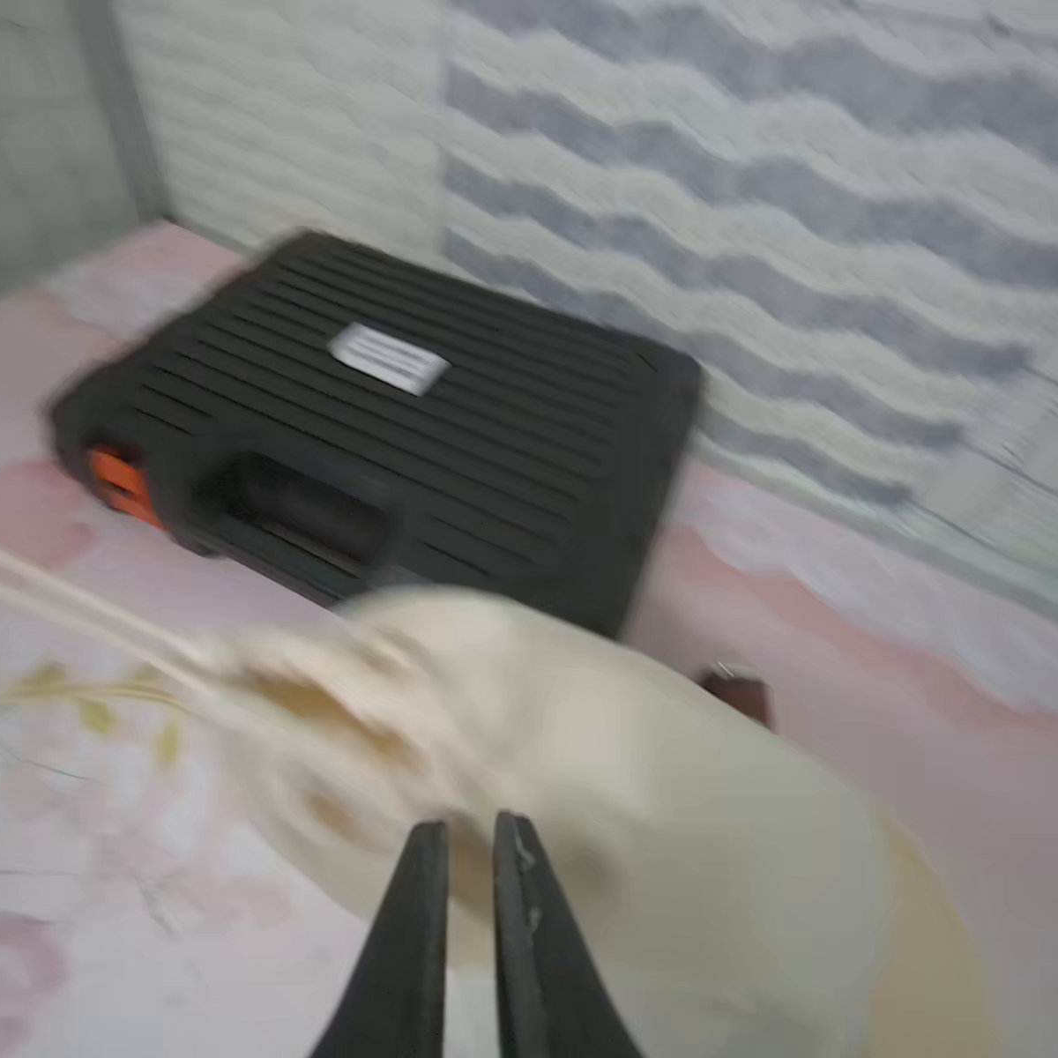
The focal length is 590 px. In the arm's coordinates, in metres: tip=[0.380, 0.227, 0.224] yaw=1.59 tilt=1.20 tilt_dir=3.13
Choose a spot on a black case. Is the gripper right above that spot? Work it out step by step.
Black case: pixel (494, 482)
Going straight down, the gripper lands at: (431, 1005)
Error right in the image ~ 0.023 m
Error up in the image ~ 0.213 m
Image right, in the arm's axes = (cos(yaw), sin(yaw)) = (cos(1.59), sin(1.59)) = (-0.019, 1.000)
Image up, in the arm's axes = (-sin(yaw), cos(yaw)) = (-1.000, -0.019)
Move = error right * image right + error up * image up = 0.023 * (-0.019, 1.000) + 0.213 * (-1.000, -0.019) = (-0.213, 0.019) m
New position = tip + move = (0.380, 0.227) + (-0.213, 0.019) = (0.167, 0.246) m
Distance to move = sqrt((-0.213)**2 + 0.019**2) = 0.214 m
Lined up (within 0.02 m)? 0.214 >= 0.02, so no
